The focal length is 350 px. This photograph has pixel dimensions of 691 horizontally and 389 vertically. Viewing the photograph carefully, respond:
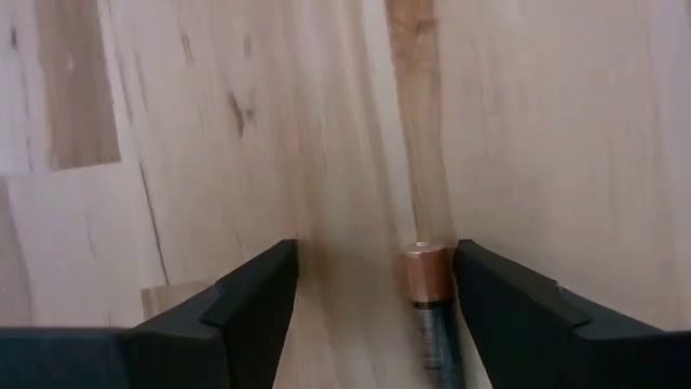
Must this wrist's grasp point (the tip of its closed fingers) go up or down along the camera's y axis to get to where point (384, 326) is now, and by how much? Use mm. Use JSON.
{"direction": "down", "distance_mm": 20}

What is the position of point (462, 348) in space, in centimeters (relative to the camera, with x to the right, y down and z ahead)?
(3.6, 4.7, 10.8)

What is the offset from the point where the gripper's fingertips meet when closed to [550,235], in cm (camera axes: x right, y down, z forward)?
(5.4, -0.7, 0.1)

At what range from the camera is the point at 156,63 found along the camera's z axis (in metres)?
0.10

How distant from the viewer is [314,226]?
0.10m

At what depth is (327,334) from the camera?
0.344 ft

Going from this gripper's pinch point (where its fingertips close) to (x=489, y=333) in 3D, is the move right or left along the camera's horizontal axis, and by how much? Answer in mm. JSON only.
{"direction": "right", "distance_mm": 24}

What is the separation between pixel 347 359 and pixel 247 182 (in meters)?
0.06

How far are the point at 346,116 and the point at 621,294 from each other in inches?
4.17

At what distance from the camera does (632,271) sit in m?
0.11

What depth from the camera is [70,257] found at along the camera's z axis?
98 mm

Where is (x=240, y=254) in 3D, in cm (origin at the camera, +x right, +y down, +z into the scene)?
(-3.1, 1.7, 10.2)

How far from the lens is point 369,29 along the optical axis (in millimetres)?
104

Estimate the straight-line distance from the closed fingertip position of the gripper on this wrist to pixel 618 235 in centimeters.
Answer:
7.8

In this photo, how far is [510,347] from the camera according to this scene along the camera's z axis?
76 mm

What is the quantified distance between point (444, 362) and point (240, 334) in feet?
0.22

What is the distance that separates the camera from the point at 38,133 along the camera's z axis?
0.318ft

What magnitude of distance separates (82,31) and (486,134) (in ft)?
0.40

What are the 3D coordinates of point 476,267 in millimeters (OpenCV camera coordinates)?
(33, 18, 89)

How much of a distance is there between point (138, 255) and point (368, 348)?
0.239 feet

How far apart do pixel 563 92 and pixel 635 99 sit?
25mm

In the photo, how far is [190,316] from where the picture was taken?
0.06 metres
